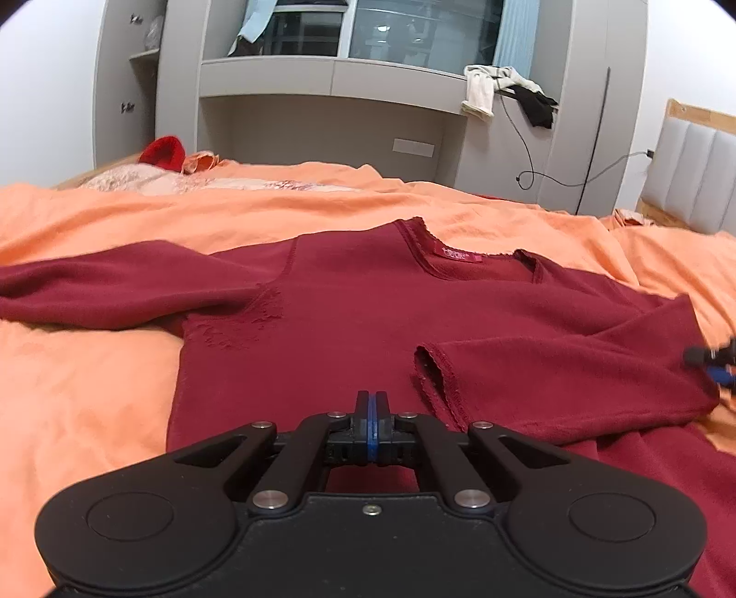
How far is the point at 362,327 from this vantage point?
0.239 meters

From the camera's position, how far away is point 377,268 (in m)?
0.304

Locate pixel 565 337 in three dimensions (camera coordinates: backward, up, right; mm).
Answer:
(-273, -21, 174)

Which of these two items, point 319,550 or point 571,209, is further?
point 571,209

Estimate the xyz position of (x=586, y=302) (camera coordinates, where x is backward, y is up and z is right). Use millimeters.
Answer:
(-293, 11, 214)

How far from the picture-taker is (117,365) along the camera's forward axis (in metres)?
0.177

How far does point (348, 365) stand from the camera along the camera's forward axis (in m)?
0.208

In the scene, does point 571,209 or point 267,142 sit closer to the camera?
point 571,209

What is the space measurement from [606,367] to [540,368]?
0.227 feet

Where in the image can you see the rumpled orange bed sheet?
(83,414)

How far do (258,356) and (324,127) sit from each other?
2.176 metres

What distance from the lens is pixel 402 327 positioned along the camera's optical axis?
0.245 metres

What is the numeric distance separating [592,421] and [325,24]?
262.3cm

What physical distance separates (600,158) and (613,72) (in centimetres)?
56.2

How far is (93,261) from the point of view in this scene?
252mm

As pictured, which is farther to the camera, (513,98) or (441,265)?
(513,98)

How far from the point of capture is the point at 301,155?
208.0cm

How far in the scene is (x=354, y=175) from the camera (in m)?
1.081
